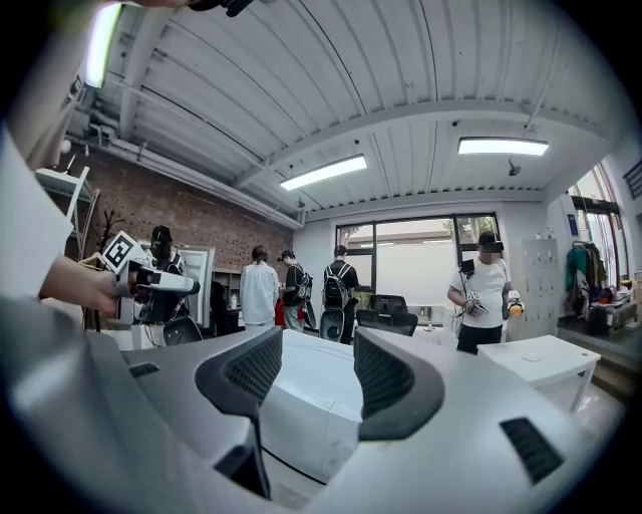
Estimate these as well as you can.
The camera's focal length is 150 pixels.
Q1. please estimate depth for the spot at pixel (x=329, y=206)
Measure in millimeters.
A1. Estimated at 3533 millimeters.

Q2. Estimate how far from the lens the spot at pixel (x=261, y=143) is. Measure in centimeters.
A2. It's roughly 167.4 centimeters from the lens.

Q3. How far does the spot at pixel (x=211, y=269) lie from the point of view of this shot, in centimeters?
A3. 139.8 centimeters from the camera.

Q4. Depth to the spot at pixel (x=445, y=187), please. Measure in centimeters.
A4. It's roughly 220.2 centimeters from the lens.

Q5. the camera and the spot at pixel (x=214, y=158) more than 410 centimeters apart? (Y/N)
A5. N

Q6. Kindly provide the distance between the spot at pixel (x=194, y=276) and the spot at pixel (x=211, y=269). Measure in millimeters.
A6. About 223 millimeters, straight-line.

